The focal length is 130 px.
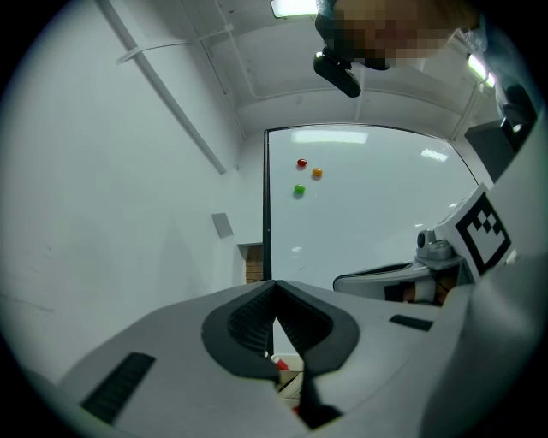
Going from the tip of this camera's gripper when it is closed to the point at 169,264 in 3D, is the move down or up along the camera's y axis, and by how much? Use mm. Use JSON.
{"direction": "down", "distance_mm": 196}

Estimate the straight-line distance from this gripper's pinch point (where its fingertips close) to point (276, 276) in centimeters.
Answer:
16.5

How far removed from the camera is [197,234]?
0.813 m

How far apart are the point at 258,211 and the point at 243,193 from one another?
11.14 inches

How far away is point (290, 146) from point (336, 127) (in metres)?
0.229

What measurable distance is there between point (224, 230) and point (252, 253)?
32.5 cm

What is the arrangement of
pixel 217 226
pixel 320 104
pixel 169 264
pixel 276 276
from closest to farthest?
pixel 276 276 < pixel 169 264 < pixel 217 226 < pixel 320 104

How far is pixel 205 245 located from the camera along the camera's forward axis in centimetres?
86.8

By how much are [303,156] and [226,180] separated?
0.985 metres

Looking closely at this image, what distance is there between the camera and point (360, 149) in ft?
1.196

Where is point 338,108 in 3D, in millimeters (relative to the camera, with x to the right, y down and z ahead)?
(880, -1537, 1353)

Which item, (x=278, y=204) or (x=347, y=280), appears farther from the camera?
(x=278, y=204)

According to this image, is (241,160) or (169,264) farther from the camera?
(241,160)

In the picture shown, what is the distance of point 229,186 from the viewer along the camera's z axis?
113.5 cm

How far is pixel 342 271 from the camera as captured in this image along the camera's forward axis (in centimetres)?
24.1

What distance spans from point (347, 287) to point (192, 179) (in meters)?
1.041

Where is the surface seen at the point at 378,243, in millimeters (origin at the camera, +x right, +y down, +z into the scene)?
(237, 56, 246)

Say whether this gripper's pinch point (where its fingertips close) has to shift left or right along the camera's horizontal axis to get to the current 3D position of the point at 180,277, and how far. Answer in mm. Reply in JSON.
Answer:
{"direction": "left", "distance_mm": 553}

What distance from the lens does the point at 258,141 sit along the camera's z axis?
5.250 ft

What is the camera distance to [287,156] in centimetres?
39.6

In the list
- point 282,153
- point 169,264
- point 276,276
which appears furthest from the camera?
point 169,264

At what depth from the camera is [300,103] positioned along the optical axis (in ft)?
4.403

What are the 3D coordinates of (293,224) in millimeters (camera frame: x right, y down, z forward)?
(43, 13, 302)

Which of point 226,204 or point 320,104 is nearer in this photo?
point 226,204

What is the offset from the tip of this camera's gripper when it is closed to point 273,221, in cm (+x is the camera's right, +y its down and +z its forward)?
(-1.1, -4.6, 20.3)

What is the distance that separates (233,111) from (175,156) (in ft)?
3.982

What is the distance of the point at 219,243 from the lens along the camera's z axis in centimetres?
103.2
